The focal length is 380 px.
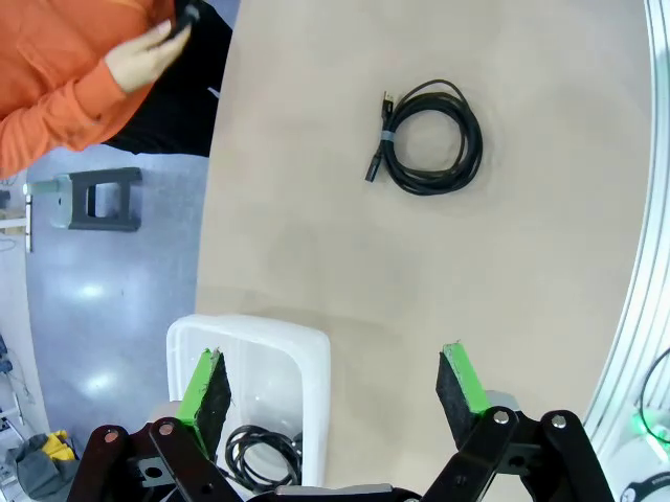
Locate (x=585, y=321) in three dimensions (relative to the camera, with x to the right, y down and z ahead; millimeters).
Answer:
(305, 77, 385)

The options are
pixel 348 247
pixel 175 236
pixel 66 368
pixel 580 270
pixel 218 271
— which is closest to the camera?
pixel 580 270

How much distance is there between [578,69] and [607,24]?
9.2cm

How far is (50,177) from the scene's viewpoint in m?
2.12

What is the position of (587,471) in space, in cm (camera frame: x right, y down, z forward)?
(6.2, 5.2, 6.7)

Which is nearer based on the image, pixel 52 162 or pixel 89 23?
pixel 89 23

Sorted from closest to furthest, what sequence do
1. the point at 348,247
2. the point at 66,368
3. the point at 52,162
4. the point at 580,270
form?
the point at 580,270 → the point at 348,247 → the point at 52,162 → the point at 66,368

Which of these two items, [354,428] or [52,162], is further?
[52,162]

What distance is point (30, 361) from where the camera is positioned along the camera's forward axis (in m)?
2.54

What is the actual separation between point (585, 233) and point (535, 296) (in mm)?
97

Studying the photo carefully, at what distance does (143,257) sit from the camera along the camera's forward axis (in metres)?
1.82

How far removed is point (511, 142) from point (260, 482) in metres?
0.63

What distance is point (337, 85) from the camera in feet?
1.51

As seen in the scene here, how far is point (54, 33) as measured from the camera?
0.37m

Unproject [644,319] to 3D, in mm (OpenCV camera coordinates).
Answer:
(507, 101, 466)

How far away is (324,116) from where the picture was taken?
47.1 cm

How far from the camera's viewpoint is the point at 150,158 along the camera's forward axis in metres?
1.74

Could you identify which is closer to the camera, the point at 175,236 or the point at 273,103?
the point at 273,103

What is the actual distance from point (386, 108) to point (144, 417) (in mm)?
2335

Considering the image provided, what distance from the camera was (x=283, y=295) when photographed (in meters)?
0.52

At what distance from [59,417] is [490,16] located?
150.41 inches

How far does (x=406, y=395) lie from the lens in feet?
1.56

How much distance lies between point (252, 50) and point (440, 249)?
389mm
